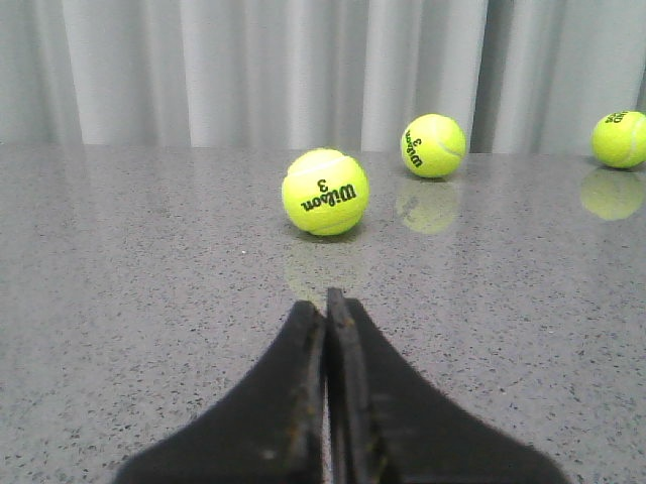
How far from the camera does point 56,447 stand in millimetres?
207

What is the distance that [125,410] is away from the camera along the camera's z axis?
226 mm

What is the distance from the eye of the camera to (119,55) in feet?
2.147

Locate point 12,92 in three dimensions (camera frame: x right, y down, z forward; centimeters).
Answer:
(-43.0, -17.6, 69.0)

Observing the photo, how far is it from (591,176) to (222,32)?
0.474 metres

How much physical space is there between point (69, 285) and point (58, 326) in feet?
0.165

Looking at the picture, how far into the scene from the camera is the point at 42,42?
0.658 metres

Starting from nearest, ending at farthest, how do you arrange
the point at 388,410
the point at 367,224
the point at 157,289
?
1. the point at 388,410
2. the point at 157,289
3. the point at 367,224

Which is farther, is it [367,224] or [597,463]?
[367,224]

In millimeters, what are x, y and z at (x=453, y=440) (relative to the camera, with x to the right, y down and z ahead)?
(16, 28, 63)

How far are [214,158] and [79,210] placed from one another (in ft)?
0.685

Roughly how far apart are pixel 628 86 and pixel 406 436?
0.723m

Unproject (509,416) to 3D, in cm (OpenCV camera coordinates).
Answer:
(8.2, 8.7, 22.1)

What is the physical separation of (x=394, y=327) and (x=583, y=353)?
99 millimetres

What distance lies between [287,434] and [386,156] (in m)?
0.599

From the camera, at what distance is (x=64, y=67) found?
662mm

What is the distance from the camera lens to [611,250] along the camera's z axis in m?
0.380

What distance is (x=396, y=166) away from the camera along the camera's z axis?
606 mm

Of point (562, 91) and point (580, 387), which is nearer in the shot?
point (580, 387)

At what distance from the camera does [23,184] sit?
0.545 meters

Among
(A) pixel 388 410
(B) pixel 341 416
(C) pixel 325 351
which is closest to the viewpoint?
(A) pixel 388 410

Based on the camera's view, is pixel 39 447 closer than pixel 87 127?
Yes

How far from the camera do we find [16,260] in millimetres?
369
